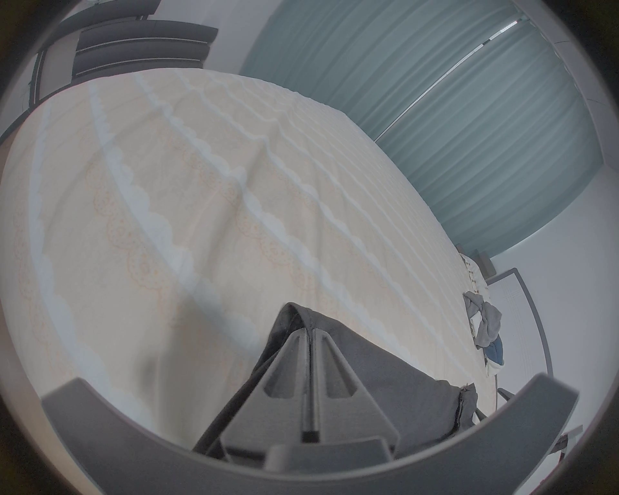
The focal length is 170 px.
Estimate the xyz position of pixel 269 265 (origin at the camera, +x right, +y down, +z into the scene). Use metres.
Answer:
(-0.028, 0.013, 0.118)

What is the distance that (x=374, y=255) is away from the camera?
0.21 metres

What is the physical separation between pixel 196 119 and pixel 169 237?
15.8 cm

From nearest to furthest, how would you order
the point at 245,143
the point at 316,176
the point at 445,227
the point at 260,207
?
the point at 260,207 < the point at 245,143 < the point at 316,176 < the point at 445,227

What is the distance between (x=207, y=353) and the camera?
0.231 ft

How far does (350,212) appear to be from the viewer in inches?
8.87

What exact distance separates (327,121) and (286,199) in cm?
51.1

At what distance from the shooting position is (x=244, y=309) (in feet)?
0.31

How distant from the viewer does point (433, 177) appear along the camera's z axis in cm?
114.4

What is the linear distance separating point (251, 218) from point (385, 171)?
636 mm

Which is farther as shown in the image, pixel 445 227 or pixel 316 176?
pixel 445 227

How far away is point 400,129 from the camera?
1054 millimetres

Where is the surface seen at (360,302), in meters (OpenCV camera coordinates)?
(0.051, 0.053, 0.154)

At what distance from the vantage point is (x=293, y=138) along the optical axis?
245mm

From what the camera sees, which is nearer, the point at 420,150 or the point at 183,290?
the point at 183,290

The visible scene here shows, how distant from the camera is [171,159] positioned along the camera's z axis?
0.10 meters

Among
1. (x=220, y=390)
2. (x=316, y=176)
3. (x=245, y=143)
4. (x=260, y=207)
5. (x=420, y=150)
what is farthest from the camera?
(x=420, y=150)

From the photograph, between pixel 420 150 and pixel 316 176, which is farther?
pixel 420 150

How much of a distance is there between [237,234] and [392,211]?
345 mm

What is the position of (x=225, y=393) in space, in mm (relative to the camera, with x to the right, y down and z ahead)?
(-43, 75, 63)

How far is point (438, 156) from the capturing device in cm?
102.9

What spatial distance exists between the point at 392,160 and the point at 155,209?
1.57 meters

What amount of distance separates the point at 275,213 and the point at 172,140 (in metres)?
0.12
